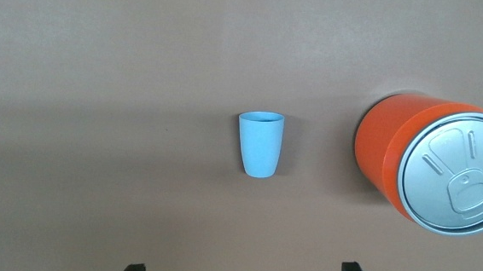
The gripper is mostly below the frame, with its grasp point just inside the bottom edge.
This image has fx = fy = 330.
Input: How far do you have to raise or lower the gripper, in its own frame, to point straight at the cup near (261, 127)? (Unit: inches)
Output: Move 1.9 inches up.
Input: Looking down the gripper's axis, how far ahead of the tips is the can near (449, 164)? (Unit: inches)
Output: Approx. 9.8 inches.
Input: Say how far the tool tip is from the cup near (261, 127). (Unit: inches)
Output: Looks like 15.5 inches.
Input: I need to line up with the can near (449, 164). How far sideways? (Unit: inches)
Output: 9.6 inches right.
